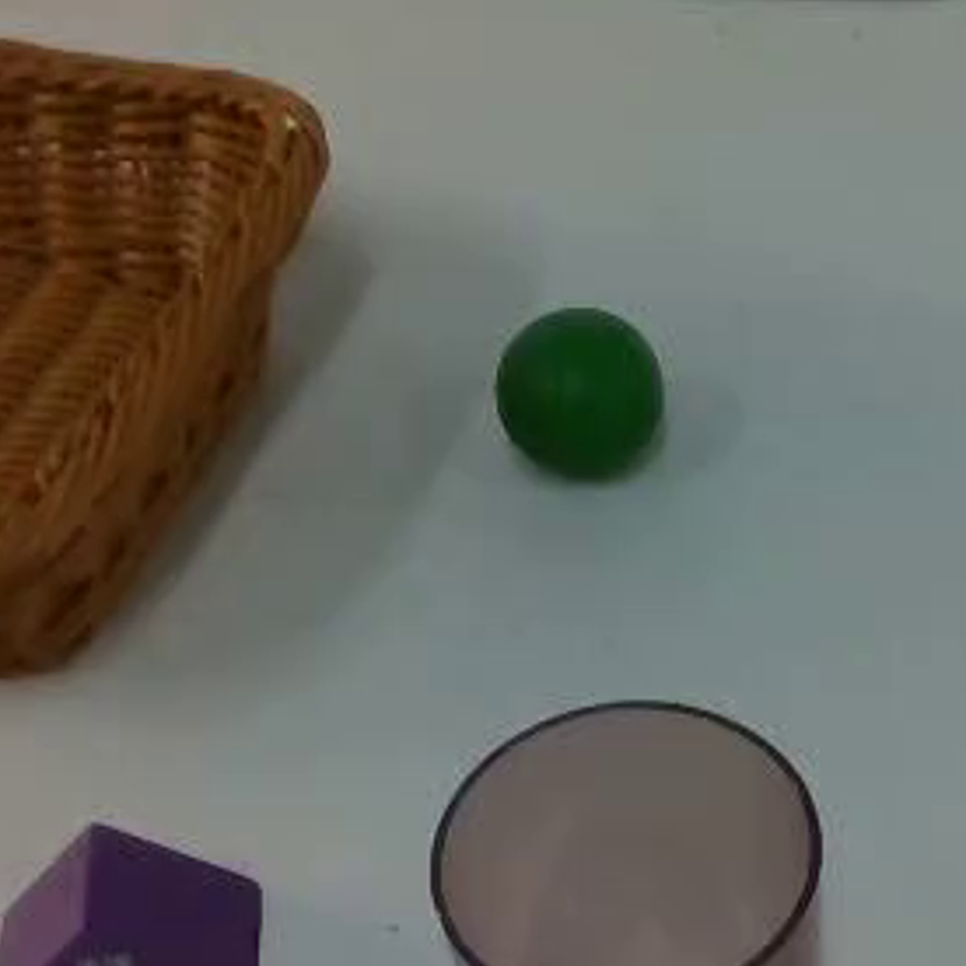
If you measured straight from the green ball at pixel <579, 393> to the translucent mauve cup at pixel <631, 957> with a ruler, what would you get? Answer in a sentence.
The distance separating the green ball at pixel <579, 393> and the translucent mauve cup at pixel <631, 957> is roughly 181 millimetres.
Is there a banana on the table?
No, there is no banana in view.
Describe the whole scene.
A few objects sit spread out on a pale, plain surface in dim light. A brown woven basket is partly in view on the left, and a green ball lies to the right of it. Along the bottom are part of a purple block on the left and a see-through, pinkish cup with a dark rim to the right of the block.
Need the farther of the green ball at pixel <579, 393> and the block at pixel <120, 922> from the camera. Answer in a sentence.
Comparing how far the green ball at pixel <579, 393> and the block at pixel <120, 922> are from the camera, the farther is the green ball.
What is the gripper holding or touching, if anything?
No gripper is visible in the photo, and nothing in view appears to be held.
